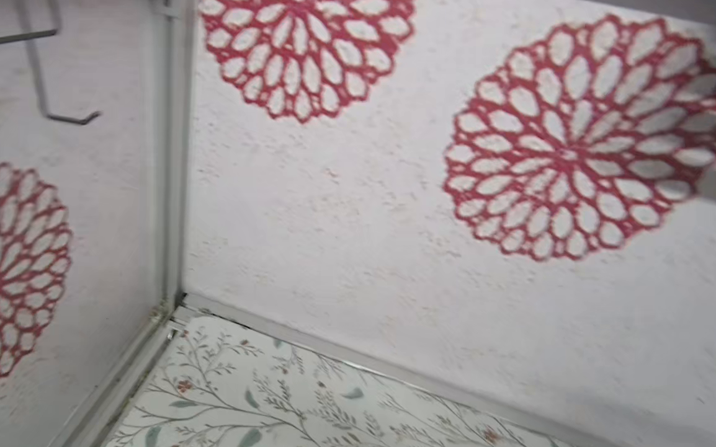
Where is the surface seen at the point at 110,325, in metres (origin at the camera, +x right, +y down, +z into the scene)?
(-0.289, 0.111, 0.431)

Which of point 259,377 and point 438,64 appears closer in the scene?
point 438,64

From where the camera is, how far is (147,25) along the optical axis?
37.1 cm

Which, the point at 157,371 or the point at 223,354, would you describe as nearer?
the point at 157,371

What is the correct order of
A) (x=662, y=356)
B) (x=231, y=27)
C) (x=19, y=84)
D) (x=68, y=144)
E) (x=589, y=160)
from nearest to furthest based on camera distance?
1. (x=19, y=84)
2. (x=68, y=144)
3. (x=231, y=27)
4. (x=589, y=160)
5. (x=662, y=356)

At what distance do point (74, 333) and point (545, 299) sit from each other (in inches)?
19.65

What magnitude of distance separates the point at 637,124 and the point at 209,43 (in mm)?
393

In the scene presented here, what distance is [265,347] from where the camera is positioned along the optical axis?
490mm

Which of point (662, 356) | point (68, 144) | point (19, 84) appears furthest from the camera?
point (662, 356)

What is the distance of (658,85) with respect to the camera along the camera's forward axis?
1.352ft

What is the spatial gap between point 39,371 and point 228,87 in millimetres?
323

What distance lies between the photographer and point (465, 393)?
55.0cm

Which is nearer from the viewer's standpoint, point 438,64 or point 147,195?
point 438,64

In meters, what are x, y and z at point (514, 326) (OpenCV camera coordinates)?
(0.170, 0.112, 0.520)

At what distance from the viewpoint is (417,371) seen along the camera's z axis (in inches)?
22.11

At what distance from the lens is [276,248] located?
0.509 m

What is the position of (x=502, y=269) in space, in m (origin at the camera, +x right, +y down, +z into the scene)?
(0.146, 0.048, 0.491)

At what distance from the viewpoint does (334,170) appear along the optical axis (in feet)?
1.508

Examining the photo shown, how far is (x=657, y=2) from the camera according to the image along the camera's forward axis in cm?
39.0

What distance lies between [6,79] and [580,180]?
1.559 feet

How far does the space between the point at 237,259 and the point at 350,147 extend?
201mm

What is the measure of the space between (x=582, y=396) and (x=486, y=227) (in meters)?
0.240
